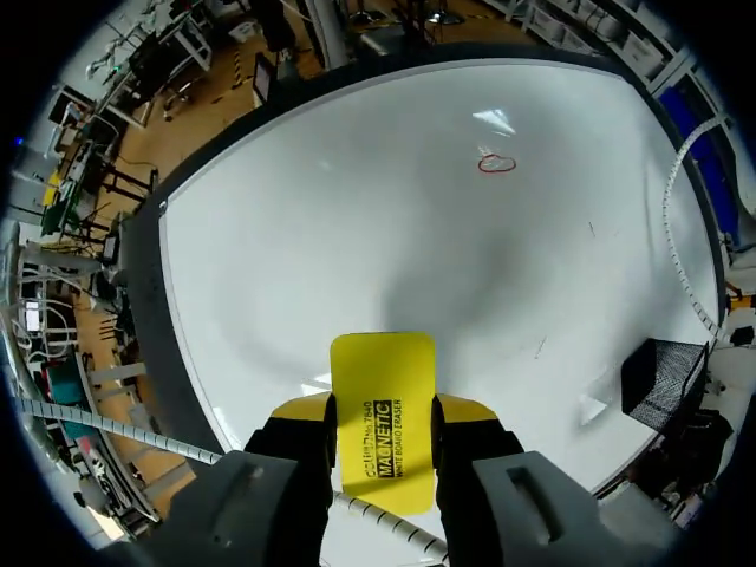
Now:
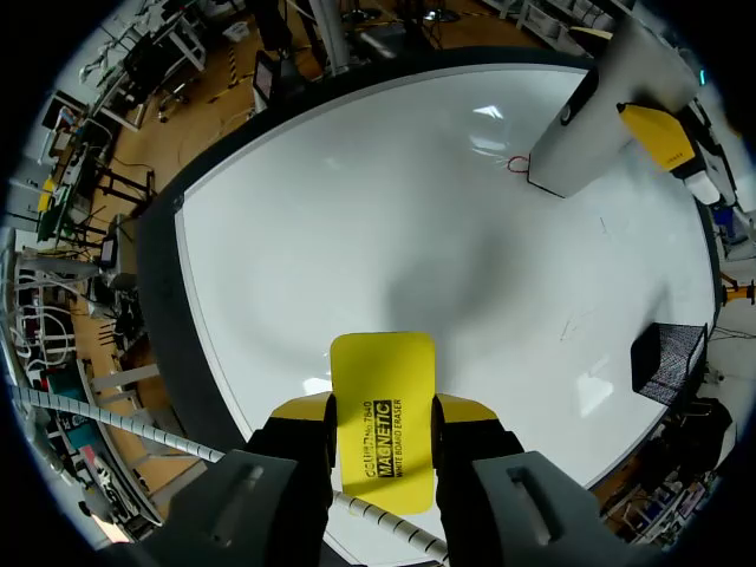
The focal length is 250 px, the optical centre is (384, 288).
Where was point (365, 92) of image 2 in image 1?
[339, 92]
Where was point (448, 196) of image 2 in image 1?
[416, 199]
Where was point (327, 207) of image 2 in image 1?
[292, 213]
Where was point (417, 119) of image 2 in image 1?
[389, 118]
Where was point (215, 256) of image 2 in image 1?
[192, 262]
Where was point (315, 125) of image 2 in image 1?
[288, 129]
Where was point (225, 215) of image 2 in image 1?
[201, 221]
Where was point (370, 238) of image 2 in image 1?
[331, 245]
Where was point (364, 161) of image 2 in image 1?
[331, 164]
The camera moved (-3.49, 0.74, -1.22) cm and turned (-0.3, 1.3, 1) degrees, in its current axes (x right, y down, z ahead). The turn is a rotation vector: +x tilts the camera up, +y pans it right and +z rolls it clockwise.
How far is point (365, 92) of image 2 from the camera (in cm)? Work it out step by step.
Match in image 1: (339, 92)
Lens distortion: too large to triangulate
Depth: about 21.2 cm
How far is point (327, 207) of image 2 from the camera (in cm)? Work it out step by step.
Match in image 1: (292, 213)
Lens distortion: too large to triangulate
Depth: about 20.8 cm
